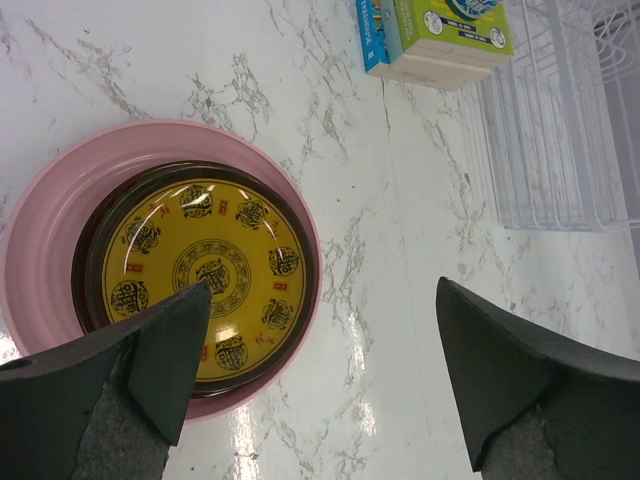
Out of the yellow plate @ (205, 275) and the pink plate @ (39, 240), which is closer in? pink plate
Which is the more distant of the point at (436, 439) and the red plate @ (93, 235)? point at (436, 439)
I'd like to know the distance between the yellow plate @ (205, 275) and the point at (436, 439). Answer in inches. 11.0
How far is the point at (473, 227) from where the picture was taken? Answer in inches. 17.7
I want to know how far the point at (497, 181) is from the camera. Answer in inches. 19.1
Quick one: depth of the point at (221, 203)? Answer in inches. 11.1
